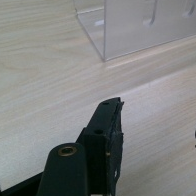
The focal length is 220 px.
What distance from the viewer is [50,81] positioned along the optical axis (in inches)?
6.90

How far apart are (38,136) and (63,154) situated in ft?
0.267

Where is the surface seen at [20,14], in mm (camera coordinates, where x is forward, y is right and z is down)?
(218, -68, -76)

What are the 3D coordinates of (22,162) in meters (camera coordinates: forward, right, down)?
(0.142, -0.045, 0.039)

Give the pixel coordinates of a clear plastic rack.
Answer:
(171, 15)

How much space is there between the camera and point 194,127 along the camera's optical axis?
150mm

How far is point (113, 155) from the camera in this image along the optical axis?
84mm

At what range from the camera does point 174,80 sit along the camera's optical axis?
174 millimetres

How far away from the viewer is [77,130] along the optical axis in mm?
152

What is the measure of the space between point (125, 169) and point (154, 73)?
84mm

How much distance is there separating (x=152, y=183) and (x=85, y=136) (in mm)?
76

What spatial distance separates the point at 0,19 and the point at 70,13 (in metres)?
0.060

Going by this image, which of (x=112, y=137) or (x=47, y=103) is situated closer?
(x=112, y=137)

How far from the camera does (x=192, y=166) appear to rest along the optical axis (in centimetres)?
13.5

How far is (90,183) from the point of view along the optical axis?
0.080m

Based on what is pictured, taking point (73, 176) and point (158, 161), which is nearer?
point (73, 176)

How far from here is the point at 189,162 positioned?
0.447ft

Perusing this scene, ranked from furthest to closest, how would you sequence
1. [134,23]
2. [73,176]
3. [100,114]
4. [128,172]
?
1. [134,23]
2. [128,172]
3. [100,114]
4. [73,176]
